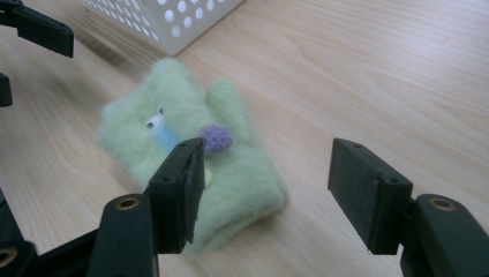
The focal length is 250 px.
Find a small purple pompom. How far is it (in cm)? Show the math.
Position in the image: (216, 135)
Opposite edges: (213, 125), (220, 151)
Apparent span = √((220 - 213)² + (151 - 125)²) = 27 px
Real span ≈ 1.4 cm
Depth = focal length × real span / apparent span = 250 × 1.4 / 27 = 13.0 cm
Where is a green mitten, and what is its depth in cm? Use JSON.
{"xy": [167, 113], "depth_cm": 14.2}
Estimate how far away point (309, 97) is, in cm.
19.1
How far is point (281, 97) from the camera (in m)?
0.195
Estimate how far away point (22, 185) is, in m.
0.194
